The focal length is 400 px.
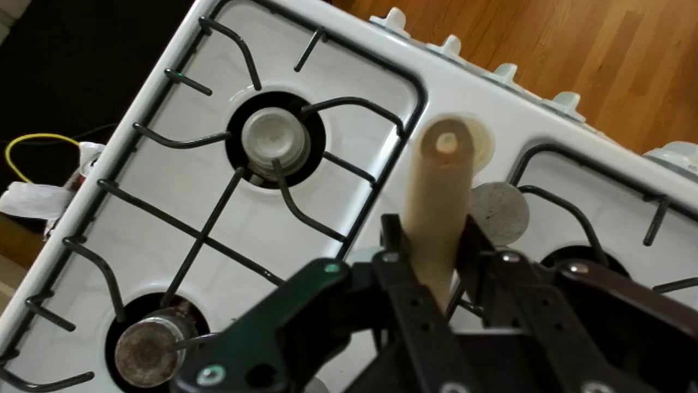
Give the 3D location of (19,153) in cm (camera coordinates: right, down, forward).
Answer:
(-113.2, -15.3, 136.3)

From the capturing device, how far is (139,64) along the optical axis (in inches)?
54.97

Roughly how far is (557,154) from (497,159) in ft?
0.197

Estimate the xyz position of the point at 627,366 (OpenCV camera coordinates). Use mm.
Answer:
(75, 46, 109)

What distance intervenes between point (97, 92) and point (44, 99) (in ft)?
0.604

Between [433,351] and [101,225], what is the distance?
395 millimetres

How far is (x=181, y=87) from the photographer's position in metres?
0.397

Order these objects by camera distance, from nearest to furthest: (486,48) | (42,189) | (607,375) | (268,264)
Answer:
1. (607,375)
2. (268,264)
3. (42,189)
4. (486,48)

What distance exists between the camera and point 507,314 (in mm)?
110

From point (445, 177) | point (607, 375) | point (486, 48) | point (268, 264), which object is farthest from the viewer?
point (486, 48)

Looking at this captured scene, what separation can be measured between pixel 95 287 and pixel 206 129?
0.183 meters

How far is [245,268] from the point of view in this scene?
383 millimetres

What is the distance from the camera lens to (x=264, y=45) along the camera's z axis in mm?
401

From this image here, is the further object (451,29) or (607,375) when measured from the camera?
(451,29)

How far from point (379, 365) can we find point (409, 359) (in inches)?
0.46

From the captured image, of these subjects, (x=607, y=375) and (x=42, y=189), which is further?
(x=42, y=189)

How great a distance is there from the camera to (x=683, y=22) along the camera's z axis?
1391 mm

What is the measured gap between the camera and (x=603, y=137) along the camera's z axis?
390 millimetres

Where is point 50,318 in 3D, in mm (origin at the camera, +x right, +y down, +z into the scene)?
(-252, 100, 335)

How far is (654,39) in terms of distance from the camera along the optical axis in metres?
1.382

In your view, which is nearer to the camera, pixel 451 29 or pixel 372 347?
pixel 372 347

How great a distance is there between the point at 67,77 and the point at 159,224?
1368 millimetres

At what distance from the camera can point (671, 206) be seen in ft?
1.207
